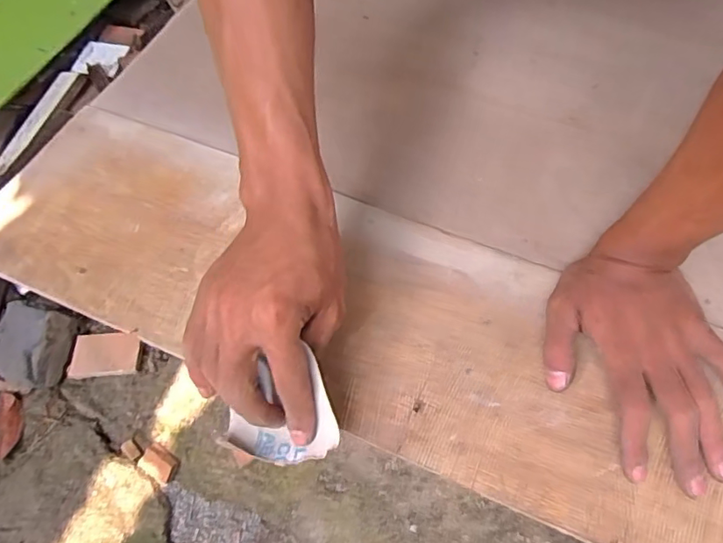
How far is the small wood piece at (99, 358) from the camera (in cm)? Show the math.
Edges: (71, 357), (140, 352)
Real size: about 12.6 cm
Size in pixels = sqrt((140 - 71)^2 + (357 - 352)^2) = 69 px
Focal length: about 530 px
Depth = focal length * real size / size in pixels = 530 * 12.6 / 69 = 96.8 cm
